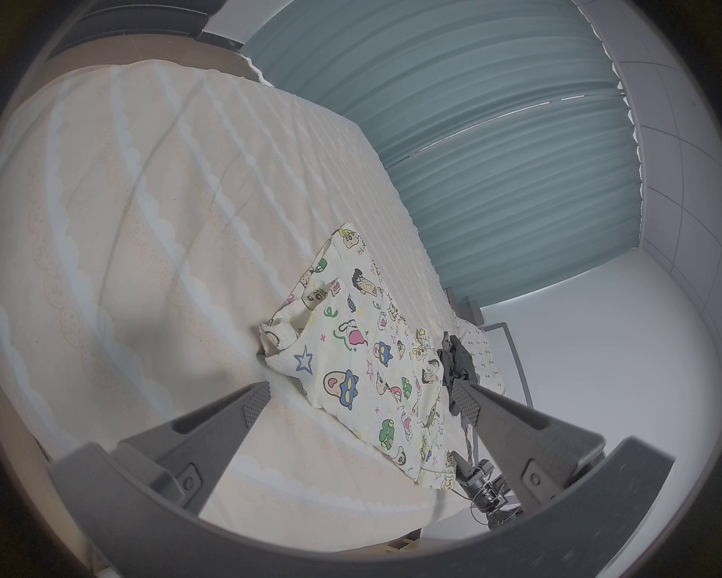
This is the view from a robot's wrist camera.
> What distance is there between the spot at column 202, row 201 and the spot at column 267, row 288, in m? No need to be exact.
Just about 0.11 metres.
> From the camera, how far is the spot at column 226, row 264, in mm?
The spot at column 226, row 264 sits about 157 millimetres away.
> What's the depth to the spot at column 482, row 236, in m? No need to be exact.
Roughly 1.45 metres from the viewpoint.
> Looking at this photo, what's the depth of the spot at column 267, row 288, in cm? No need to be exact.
Roughly 19 centimetres.
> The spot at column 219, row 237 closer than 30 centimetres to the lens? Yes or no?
yes
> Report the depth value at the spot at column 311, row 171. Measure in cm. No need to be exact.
Around 34 centimetres.
